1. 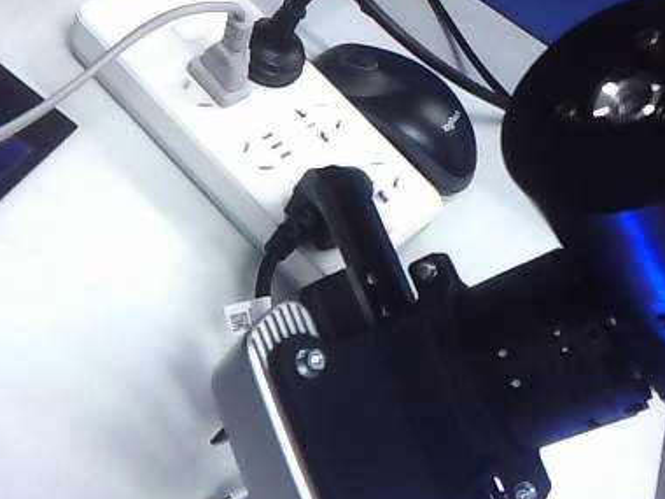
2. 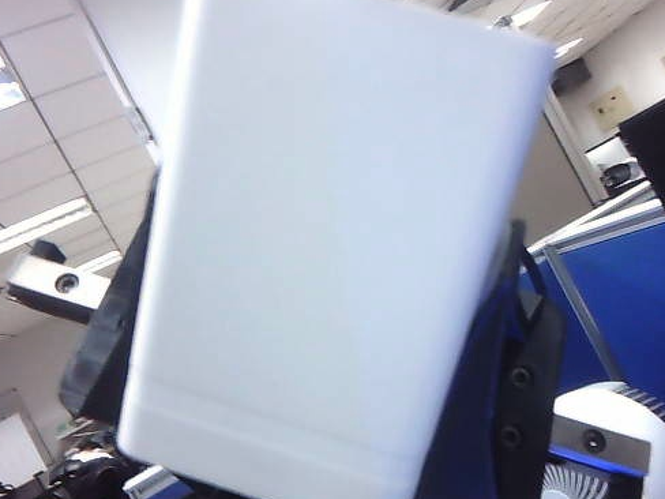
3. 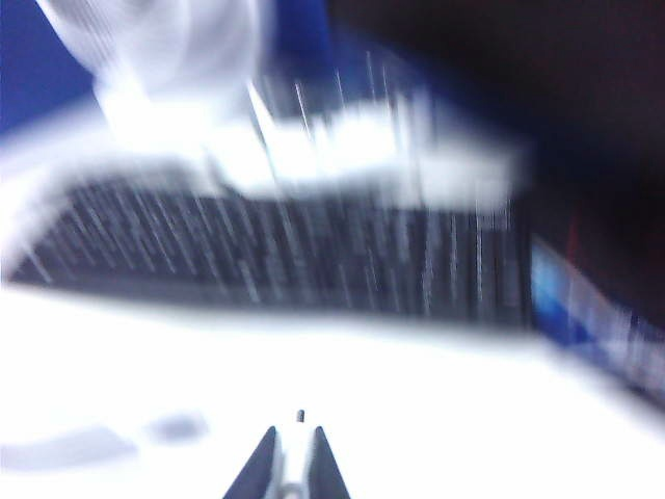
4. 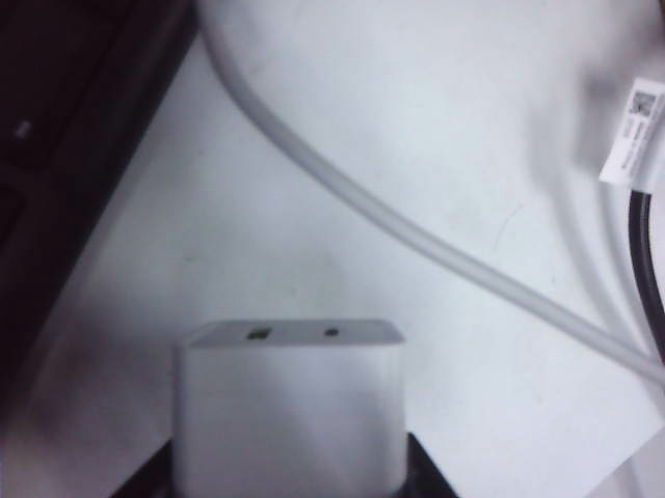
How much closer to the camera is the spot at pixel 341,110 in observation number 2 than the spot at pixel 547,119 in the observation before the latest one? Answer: 245mm
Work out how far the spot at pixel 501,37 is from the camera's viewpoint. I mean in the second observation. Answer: about 67mm
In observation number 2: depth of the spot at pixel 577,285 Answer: about 823mm
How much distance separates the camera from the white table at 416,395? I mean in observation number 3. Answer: about 331mm
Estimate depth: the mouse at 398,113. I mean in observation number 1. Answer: about 421mm
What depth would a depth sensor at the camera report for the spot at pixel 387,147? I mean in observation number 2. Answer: about 70mm
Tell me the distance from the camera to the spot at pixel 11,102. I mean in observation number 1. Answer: about 361mm
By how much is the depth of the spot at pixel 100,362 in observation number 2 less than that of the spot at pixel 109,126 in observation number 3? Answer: 489mm
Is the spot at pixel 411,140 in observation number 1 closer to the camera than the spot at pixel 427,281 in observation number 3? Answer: no
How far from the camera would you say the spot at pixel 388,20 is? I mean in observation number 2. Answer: about 69mm
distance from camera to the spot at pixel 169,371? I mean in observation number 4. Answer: about 140mm
